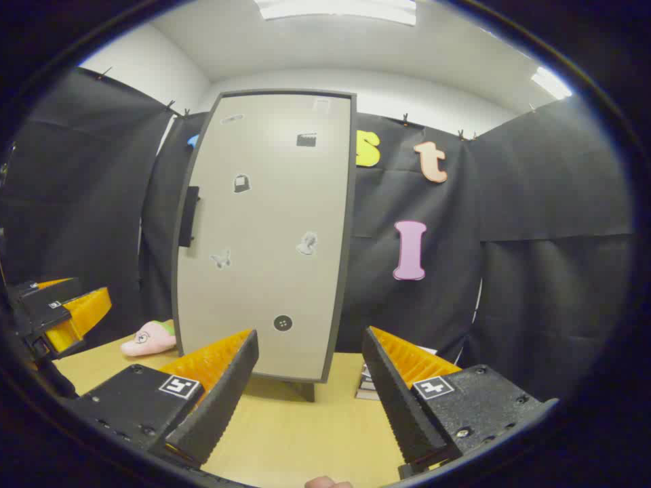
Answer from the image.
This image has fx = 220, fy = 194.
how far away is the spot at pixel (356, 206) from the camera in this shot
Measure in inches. about 43.0 inches
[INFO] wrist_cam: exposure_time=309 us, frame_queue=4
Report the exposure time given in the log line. 309 us
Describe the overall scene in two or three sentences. A tall, pale door-like panel with a dark frame and several stickers stands on a light wooden surface. Black fabric hangs around the space, with colourful letters attached to it behind the panel. Black and orange gripper jaws reach in from the bottom of the view.
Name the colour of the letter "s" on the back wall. Yellow
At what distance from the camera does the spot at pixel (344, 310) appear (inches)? about 40.6 inches
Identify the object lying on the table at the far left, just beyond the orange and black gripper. It looks like a pink soft toy with a face and a bit of green at one end.
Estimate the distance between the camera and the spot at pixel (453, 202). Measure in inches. about 42.7 inches
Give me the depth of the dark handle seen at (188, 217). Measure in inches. about 15.2 inches
